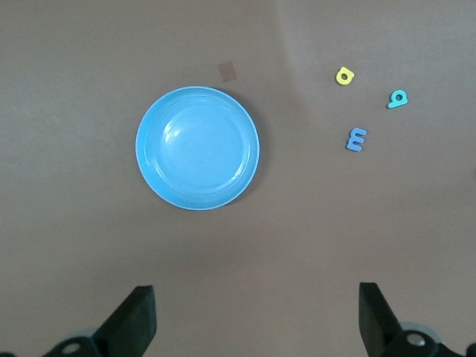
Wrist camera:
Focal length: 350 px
Tell me which way, left or right, the TCP should go for the blue plate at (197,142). Should be left.
Would you say the end effector should go up or down, in its camera view, to point directly at the blue plate? Nudge it up.
how much further does the gripper need to advance to be level with the blue plate It's 409mm.
